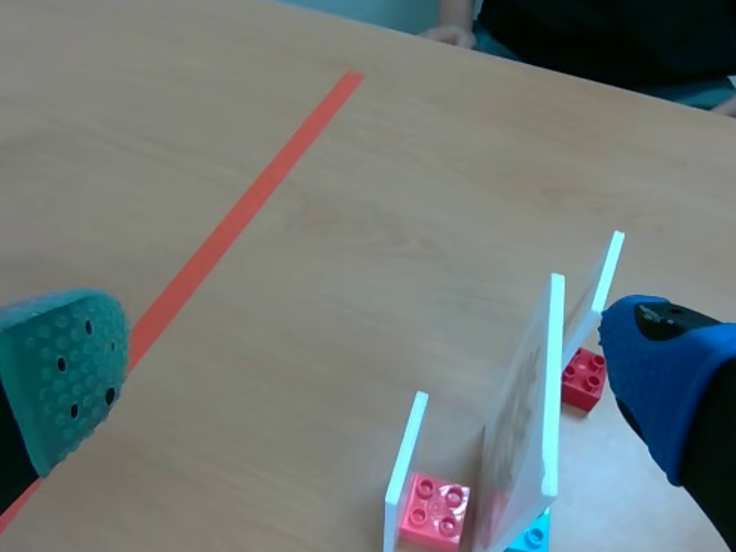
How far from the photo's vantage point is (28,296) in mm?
422

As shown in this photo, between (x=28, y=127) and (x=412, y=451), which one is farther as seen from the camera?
(x=28, y=127)

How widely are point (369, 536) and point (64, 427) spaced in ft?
0.830

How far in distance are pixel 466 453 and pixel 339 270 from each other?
164 millimetres

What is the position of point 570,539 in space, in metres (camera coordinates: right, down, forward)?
(0.113, 0.148, 0.311)

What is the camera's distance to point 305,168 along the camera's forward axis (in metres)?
0.504

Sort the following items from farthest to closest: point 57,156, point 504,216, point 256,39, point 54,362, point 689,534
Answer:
point 256,39
point 57,156
point 504,216
point 689,534
point 54,362

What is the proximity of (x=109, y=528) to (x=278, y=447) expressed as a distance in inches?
3.88

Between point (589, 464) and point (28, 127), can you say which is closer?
point (589, 464)

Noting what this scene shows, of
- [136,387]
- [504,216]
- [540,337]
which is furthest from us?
[504,216]

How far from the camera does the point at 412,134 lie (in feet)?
1.755

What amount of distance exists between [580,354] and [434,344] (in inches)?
3.83

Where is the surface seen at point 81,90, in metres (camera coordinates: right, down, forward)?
(-0.269, -0.175, 0.577)

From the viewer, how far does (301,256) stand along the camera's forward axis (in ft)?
1.452

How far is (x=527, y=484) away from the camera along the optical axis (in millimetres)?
203

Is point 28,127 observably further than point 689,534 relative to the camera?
Yes

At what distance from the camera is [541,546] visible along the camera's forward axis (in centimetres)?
29.2

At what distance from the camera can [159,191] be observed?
19.22 inches

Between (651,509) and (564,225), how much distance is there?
229 mm

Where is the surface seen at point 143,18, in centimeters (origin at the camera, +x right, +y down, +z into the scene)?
(-24.2, -27.8, 66.1)

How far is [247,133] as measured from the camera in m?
0.535

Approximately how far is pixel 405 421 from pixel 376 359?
0.048 meters

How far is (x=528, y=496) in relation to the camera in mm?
196
